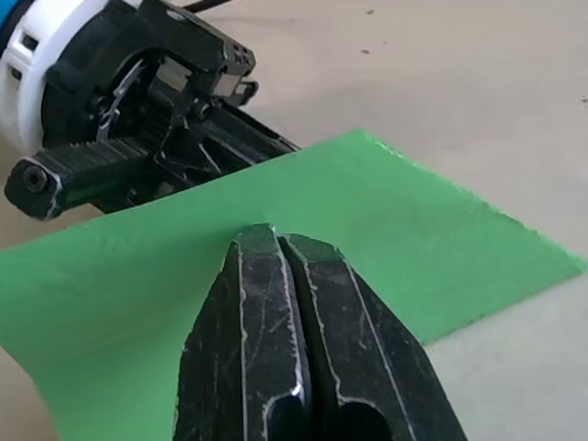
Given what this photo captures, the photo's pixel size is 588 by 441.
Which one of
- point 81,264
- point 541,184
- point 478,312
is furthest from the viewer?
point 541,184

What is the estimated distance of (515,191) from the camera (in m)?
0.194

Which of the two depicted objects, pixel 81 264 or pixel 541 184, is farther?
pixel 541 184

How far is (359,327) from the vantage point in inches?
2.74

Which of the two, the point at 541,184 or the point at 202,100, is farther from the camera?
the point at 541,184

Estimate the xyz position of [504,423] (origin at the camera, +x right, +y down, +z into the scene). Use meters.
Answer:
(0.050, 0.049, 0.137)

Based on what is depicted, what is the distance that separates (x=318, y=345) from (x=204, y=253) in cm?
5.3

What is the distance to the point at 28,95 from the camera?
142 mm

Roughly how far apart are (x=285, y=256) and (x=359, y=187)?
0.142ft

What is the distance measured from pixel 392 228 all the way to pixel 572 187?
104mm

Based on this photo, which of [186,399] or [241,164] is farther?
[241,164]

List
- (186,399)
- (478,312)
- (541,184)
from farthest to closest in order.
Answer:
(541,184), (478,312), (186,399)

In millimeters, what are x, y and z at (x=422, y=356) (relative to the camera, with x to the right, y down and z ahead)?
(16, 17, 69)

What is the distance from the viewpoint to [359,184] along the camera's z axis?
0.408ft

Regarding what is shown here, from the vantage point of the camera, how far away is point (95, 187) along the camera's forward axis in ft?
0.422

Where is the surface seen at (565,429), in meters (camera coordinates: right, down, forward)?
(0.065, 0.050, 0.139)

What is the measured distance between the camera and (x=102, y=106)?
0.469 ft

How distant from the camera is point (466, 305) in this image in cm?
13.2

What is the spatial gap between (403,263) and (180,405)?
73 mm

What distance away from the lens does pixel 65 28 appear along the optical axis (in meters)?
0.137

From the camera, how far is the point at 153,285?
0.363 ft

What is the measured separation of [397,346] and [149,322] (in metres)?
0.062

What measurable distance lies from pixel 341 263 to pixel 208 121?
0.275 ft
